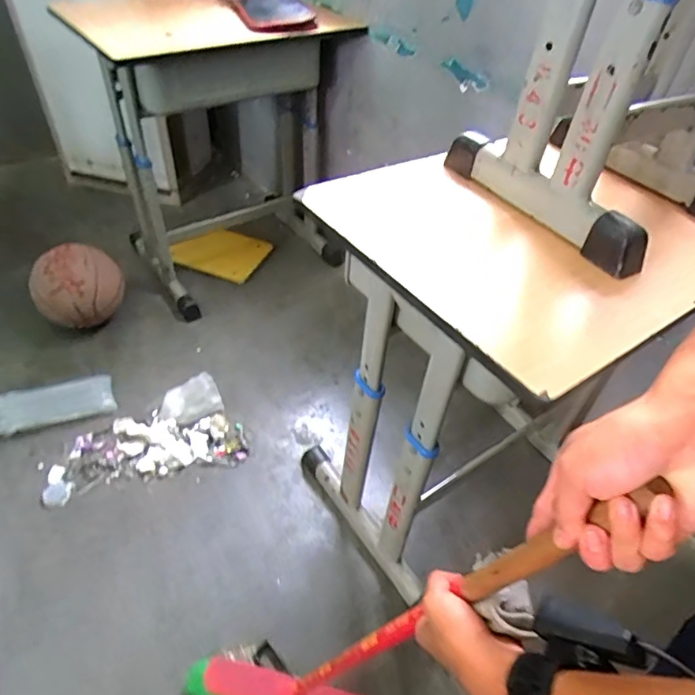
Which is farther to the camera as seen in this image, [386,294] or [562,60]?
[386,294]

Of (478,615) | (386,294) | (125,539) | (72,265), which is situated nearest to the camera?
(478,615)

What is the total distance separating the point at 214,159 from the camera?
2.081 meters

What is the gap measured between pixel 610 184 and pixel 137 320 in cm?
129.4

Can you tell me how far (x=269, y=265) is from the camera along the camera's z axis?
1722 mm

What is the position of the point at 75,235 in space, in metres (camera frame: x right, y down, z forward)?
(-1.088, -0.447, 2.129)

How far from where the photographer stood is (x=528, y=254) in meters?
0.730

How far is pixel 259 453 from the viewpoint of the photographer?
1254 mm

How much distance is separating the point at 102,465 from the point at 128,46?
0.943 meters

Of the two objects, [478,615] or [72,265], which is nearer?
[478,615]

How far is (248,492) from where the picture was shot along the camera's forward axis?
1.179 m

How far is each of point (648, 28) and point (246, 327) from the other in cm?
127.3

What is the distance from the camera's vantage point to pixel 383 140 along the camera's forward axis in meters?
1.401

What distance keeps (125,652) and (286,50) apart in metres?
1.369

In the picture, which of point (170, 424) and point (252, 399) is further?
point (252, 399)

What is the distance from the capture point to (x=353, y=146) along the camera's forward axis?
1.585 metres

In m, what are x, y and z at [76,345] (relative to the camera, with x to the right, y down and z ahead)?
(-0.782, -0.003, 1.534)

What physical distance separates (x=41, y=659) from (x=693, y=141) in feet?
4.474

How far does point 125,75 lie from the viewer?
1.137m

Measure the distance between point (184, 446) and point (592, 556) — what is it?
3.559ft

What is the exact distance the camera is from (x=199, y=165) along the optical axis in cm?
201.6

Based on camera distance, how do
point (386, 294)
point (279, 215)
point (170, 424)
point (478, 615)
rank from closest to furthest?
point (478, 615)
point (386, 294)
point (170, 424)
point (279, 215)

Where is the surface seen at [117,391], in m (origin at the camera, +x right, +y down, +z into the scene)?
(-0.615, 0.120, 1.417)
